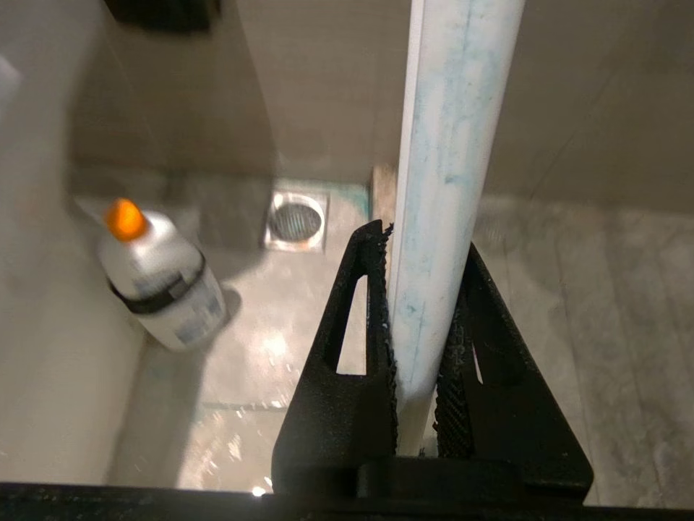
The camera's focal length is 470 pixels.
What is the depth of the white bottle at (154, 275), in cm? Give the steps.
Actual size ≈ 9.0 cm
Edge pixels: (124, 303), (191, 243)
Size in the image = √((191 − 124)² + (303 − 243)²) = 90 px
Depth = focal length × actual size ÷ size in the image = 470 × 9.0 ÷ 90 = 47.0 cm
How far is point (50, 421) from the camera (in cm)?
42.4
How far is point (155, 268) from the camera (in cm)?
44.8
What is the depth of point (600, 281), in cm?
70.1
